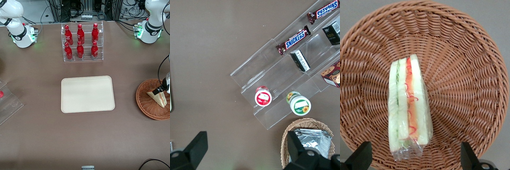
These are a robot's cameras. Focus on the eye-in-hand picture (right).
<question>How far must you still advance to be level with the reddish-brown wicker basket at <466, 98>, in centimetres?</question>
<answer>12.2 cm</answer>
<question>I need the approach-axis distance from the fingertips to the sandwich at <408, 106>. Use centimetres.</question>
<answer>4.4 cm</answer>
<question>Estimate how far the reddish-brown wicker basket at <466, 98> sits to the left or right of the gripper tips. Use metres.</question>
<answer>right: 0.083 m</answer>
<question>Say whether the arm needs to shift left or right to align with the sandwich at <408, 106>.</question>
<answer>left</answer>
